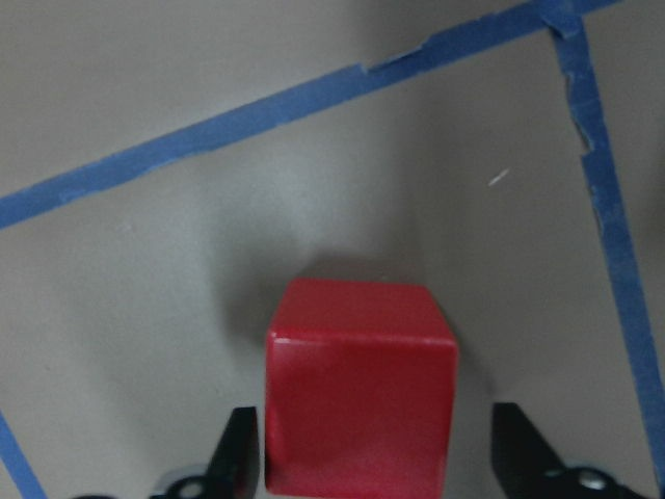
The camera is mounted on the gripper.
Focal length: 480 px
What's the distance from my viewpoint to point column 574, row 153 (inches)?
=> 6.2
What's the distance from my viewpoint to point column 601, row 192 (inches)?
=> 6.3
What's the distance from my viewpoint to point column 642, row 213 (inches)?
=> 6.4
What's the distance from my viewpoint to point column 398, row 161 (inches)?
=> 6.3
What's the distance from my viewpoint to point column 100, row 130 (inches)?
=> 6.3
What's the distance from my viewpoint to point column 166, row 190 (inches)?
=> 6.5
